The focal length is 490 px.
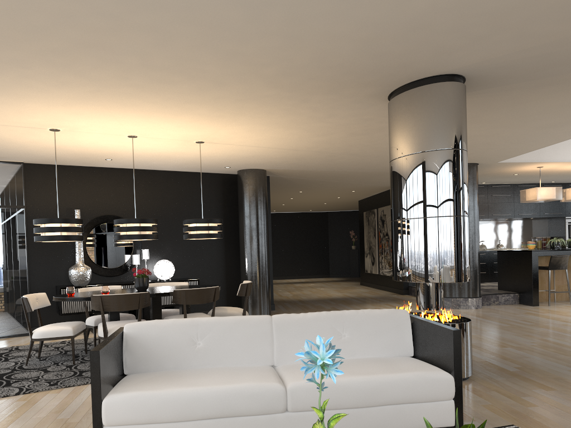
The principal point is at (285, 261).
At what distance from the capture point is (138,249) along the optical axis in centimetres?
864

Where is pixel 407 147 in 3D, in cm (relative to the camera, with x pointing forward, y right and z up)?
(458, 113, 105)

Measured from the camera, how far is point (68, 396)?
4349 mm

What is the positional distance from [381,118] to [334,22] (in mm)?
2623

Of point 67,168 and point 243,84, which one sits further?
point 67,168

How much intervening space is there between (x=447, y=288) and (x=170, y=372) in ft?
24.3

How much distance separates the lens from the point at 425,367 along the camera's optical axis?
291 centimetres

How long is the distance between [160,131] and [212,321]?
359 cm

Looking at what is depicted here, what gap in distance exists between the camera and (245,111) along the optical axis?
5286 millimetres

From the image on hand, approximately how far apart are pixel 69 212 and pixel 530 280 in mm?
8426

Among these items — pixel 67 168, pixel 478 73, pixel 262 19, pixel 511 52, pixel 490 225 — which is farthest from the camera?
pixel 490 225

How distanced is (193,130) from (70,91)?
176 centimetres

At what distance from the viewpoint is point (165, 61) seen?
12.6ft

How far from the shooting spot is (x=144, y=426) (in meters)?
2.58

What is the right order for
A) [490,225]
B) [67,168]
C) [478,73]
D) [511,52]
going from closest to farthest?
[511,52] → [478,73] → [67,168] → [490,225]

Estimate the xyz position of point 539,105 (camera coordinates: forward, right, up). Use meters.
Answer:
(5.44, 2.81, 1.72)

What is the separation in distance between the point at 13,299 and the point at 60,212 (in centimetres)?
155

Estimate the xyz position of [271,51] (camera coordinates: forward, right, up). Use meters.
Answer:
(3.72, -0.10, 1.58)

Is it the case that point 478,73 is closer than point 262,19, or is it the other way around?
point 262,19

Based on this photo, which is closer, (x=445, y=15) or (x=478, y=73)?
(x=445, y=15)

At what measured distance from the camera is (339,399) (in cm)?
269

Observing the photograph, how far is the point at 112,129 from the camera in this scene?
19.3 ft

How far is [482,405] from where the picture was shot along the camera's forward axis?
376 centimetres
